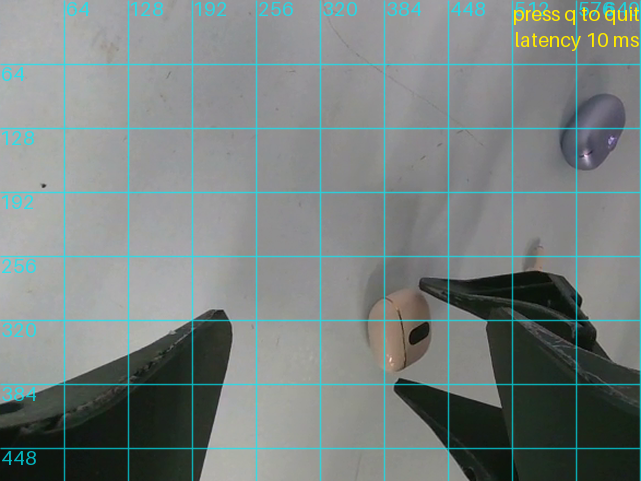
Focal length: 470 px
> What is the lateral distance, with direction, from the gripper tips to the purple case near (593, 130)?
For the purple case near (593, 130): 0.182 m right.
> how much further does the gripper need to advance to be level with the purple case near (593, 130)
That'd be 0.229 m.
